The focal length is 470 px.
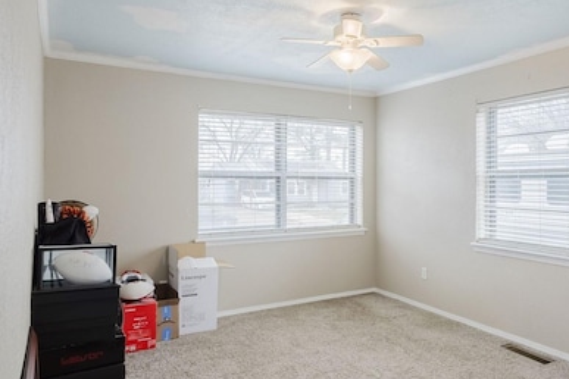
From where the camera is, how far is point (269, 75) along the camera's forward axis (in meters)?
4.67

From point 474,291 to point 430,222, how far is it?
82 cm

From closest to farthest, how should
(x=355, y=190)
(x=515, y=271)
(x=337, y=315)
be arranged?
(x=515, y=271) < (x=337, y=315) < (x=355, y=190)

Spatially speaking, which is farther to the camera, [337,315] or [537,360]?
[337,315]

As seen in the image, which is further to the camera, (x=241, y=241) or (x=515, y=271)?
(x=241, y=241)

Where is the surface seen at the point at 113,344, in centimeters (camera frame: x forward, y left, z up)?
(238, 83, -76)

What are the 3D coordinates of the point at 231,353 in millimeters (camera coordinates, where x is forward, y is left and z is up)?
(3699, 400, -1272)

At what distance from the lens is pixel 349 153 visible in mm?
5440

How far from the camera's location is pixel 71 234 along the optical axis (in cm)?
282

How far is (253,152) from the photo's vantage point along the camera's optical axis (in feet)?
16.0

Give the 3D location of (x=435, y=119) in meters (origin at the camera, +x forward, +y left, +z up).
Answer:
(4.59, -1.53, 0.70)

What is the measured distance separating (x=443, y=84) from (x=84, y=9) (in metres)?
3.19

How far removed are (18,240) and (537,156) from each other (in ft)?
11.9

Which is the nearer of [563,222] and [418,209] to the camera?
[563,222]

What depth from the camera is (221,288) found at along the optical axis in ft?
15.4

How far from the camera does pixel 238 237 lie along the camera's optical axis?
188 inches

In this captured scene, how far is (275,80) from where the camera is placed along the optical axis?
4.85 meters

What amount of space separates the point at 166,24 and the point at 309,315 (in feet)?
9.69

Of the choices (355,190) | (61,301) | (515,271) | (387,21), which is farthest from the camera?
(355,190)

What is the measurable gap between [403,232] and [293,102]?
6.14 feet

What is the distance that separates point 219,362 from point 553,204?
2851 mm

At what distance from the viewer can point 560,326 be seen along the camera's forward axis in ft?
11.4

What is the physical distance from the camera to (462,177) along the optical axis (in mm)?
4301
